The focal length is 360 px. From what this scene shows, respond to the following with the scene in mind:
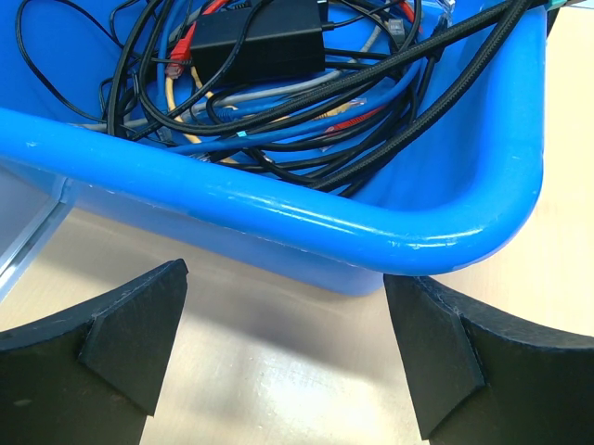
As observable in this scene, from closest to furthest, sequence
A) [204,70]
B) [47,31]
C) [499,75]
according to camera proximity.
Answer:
[499,75], [47,31], [204,70]

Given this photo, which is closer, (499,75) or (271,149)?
(499,75)

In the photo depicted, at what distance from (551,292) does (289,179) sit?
0.17 meters

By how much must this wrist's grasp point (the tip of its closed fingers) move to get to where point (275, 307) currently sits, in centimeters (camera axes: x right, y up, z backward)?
(-0.9, -3.1, -6.7)

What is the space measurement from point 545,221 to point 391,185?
0.10m

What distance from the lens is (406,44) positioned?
0.895 feet

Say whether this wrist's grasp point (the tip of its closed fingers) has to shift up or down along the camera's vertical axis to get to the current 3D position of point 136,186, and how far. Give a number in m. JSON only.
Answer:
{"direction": "up", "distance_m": 0.029}

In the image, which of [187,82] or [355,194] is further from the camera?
[187,82]

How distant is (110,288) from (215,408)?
0.10 metres

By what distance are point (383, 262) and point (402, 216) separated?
13 mm

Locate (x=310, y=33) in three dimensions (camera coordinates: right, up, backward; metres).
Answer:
(0.008, 0.151, -0.281)

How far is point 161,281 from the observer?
0.12 metres

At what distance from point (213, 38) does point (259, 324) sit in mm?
225

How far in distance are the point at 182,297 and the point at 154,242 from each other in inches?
4.39

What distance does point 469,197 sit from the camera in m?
0.10

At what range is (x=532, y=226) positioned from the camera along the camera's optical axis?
9.13 inches

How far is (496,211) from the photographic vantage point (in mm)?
95

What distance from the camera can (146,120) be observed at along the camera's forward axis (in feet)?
0.93

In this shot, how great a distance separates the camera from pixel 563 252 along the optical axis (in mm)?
221

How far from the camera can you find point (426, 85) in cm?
23.4

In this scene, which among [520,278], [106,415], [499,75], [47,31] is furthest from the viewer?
[47,31]

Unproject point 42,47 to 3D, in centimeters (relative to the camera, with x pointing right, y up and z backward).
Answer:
(-17.1, 12.0, -23.8)

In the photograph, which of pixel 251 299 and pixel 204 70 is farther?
pixel 204 70

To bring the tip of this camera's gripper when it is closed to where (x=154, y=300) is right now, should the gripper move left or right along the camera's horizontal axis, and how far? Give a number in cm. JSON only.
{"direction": "left", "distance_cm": 4.2}

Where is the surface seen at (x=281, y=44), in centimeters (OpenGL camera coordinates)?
(-1.4, 14.5, -28.6)

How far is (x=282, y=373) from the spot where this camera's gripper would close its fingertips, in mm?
79

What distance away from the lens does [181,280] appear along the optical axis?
14.7cm
